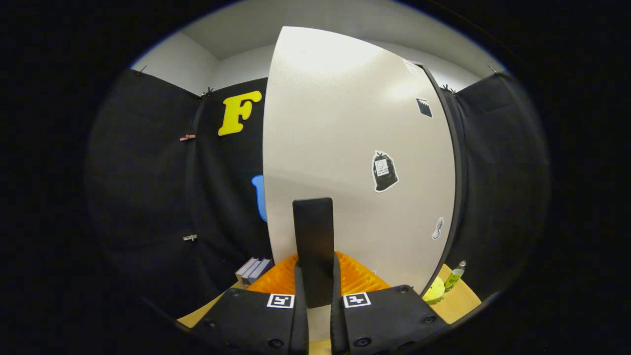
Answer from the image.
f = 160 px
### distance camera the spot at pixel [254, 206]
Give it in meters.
0.808 meters

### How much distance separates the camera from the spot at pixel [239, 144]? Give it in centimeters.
81.2 centimeters

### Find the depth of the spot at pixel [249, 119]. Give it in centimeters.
80.5 centimeters

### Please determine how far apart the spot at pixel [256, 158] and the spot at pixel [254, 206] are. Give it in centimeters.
29.6 centimeters

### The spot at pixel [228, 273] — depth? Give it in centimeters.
76.5 centimeters

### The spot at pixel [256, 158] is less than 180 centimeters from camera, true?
Yes

